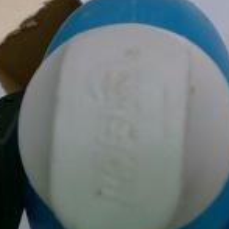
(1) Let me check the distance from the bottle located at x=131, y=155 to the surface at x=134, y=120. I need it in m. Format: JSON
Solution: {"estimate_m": 0.007}
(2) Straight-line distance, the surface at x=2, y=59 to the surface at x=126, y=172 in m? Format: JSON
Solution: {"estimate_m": 0.264}
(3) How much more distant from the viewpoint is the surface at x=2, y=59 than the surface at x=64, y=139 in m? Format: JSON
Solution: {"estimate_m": 0.231}
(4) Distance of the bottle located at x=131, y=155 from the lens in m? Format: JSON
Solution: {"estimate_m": 0.069}
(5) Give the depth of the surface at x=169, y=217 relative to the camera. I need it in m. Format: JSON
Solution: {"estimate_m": 0.068}
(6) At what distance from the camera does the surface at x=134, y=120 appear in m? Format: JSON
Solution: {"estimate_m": 0.069}
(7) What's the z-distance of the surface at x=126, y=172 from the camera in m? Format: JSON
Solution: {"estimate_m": 0.068}
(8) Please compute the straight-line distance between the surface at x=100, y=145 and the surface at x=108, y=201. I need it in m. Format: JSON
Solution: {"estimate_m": 0.011}
